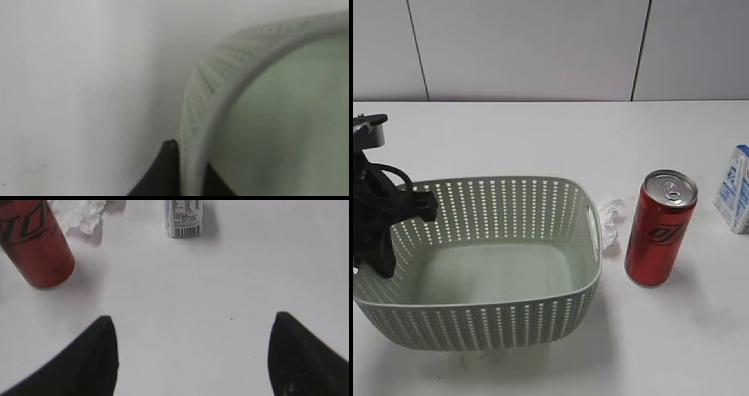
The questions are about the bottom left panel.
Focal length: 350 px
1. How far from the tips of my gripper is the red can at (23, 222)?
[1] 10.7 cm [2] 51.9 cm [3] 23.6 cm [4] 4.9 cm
3
